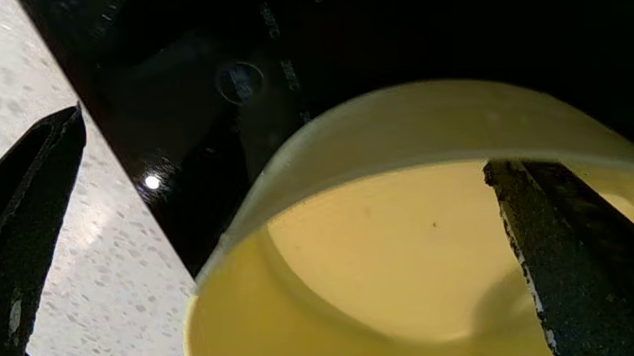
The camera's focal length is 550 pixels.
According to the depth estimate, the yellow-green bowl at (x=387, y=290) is 19.2 centimeters from the camera.
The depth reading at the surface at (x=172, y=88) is 14.9 centimeters.
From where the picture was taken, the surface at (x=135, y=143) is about 16.0 centimeters away.
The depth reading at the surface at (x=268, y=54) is 14.4 centimeters.
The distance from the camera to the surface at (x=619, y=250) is 9.7 centimeters.
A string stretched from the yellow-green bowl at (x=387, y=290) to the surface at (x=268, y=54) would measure 9.3 centimeters.
